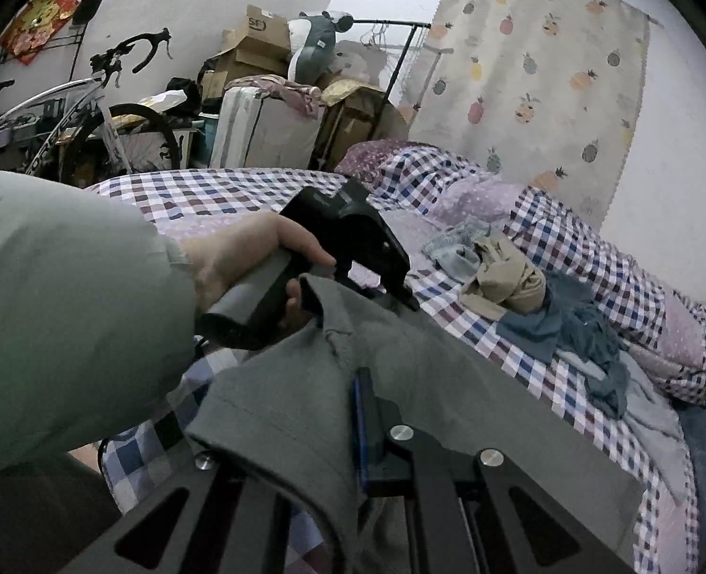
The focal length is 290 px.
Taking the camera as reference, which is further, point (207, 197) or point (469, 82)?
point (469, 82)

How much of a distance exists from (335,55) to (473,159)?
3.253ft

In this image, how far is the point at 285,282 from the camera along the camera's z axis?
19.4cm

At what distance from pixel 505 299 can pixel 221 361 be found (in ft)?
1.527

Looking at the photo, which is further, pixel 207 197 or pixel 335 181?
pixel 335 181

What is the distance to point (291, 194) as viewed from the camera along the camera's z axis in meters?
0.660

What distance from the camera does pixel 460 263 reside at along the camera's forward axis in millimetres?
545

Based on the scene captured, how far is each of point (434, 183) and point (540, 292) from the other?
21.54 inches

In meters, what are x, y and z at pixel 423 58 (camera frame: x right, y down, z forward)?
(0.392, -1.259, 1.208)

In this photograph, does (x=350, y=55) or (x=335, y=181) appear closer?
(x=335, y=181)

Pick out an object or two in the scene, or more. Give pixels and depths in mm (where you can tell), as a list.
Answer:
- rolled checked quilt [637,280]
- bicycle [68,124]
- grey-green shirt [424,365]
- pineapple-print curtain [542,90]: 905 mm
- clothes rail [402,56]: 1136 mm

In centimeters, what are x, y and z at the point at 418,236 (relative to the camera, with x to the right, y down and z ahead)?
(16.0, -12.5, 70.0)

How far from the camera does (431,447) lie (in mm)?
73

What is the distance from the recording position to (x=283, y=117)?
1056 mm

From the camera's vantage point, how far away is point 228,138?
1.079m

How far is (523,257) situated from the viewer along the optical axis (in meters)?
0.506

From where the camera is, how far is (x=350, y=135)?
130.3cm

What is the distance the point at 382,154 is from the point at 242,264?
0.908 metres
